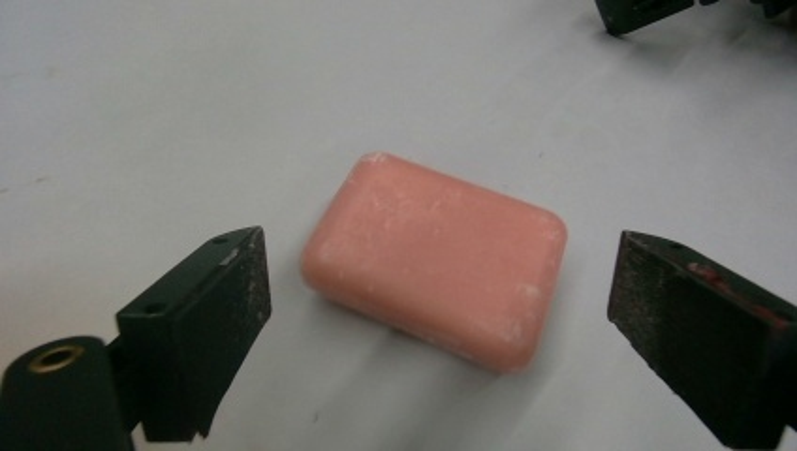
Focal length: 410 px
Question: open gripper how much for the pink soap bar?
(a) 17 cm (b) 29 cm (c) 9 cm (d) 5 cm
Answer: d

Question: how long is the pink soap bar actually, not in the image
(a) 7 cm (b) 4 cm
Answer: a

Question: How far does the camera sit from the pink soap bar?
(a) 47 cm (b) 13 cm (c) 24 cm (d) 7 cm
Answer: b

